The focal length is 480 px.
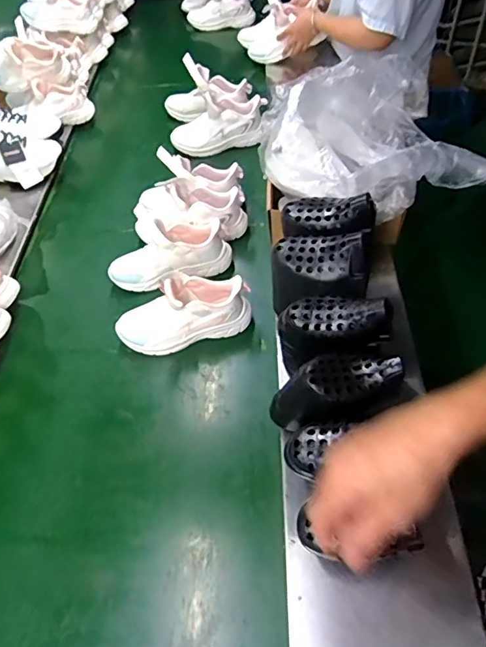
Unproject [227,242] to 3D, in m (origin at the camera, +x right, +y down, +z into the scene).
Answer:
(-0.034, -0.182, 1.074)

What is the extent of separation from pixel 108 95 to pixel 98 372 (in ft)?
4.364

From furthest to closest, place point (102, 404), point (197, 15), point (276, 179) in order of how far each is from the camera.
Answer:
1. point (197, 15)
2. point (276, 179)
3. point (102, 404)

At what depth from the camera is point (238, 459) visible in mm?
790

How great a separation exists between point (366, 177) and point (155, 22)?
61.43 inches

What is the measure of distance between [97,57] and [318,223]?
1.338m

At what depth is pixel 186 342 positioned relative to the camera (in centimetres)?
91.4

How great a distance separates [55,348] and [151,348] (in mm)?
205

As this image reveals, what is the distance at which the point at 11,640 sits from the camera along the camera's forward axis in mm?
647

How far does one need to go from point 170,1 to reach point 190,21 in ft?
0.689

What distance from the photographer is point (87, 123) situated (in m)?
1.463

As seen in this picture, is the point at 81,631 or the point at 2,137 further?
the point at 2,137

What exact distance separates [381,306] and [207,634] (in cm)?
49.7

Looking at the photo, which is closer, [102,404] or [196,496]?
[196,496]

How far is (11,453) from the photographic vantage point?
789 mm

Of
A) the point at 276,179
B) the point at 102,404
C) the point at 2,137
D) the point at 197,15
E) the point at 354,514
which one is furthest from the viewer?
the point at 197,15

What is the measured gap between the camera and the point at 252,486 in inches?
30.09

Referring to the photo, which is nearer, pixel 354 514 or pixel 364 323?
pixel 354 514

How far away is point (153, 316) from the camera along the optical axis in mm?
883

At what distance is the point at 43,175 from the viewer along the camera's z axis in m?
1.214

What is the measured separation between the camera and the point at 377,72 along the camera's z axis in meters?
1.060

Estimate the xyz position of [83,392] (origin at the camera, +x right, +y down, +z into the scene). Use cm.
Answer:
(-29.1, 12.6, 87.3)

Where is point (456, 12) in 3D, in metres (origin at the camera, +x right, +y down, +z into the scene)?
(0.994, -1.451, 2.205)
